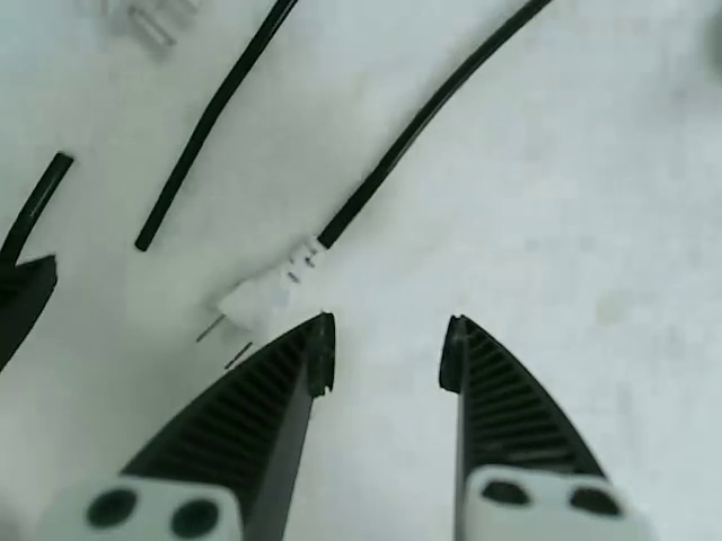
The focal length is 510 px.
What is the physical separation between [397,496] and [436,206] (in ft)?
0.336

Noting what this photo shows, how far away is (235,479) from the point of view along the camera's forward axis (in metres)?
0.082

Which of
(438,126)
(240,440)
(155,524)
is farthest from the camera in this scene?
(438,126)

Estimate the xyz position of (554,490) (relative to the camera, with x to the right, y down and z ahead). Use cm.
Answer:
(2.8, 3.3, 7.7)

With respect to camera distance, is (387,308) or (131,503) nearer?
(131,503)

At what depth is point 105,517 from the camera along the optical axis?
0.071 metres

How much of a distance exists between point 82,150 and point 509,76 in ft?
0.462

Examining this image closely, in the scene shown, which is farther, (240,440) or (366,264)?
(366,264)

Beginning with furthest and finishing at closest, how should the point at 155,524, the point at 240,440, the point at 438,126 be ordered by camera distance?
the point at 438,126 > the point at 240,440 > the point at 155,524

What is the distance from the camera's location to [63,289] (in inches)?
7.10

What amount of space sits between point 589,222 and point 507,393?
0.081m

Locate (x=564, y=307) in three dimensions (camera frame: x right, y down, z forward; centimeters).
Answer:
(6.2, 1.2, 16.4)

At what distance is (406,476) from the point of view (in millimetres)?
178

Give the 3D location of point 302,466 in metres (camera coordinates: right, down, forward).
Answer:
(-0.024, 0.070, 0.182)

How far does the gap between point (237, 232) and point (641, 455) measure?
15.3 cm

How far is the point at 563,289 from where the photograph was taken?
163mm

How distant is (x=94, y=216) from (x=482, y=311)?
0.135m

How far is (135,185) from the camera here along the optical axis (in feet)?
0.563

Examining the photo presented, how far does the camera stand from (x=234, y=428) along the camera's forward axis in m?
0.093

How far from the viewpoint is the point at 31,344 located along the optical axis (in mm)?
185

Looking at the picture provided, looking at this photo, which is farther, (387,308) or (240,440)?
(387,308)

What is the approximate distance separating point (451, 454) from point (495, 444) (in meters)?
0.093

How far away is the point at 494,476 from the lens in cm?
8.0
